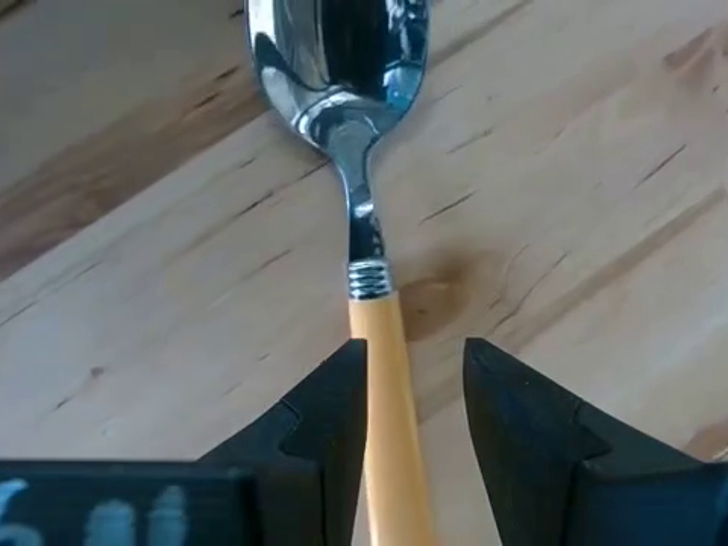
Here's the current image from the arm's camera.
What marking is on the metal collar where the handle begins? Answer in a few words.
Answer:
Raised rings around it
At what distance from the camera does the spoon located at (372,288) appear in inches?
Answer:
about 5.0 inches
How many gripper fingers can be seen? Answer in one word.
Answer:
Two
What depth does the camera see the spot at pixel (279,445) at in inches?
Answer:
about 2.4 inches
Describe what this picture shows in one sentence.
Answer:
A shiny metal spoon with a yellow-orange handle lies on a light wooden surface, with the handle between the dark fingers of a gripper.
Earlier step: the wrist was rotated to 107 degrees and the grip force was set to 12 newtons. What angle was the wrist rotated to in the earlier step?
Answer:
The wrist was rotated to 107 degrees.
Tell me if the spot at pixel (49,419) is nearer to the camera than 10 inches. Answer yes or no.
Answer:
yes
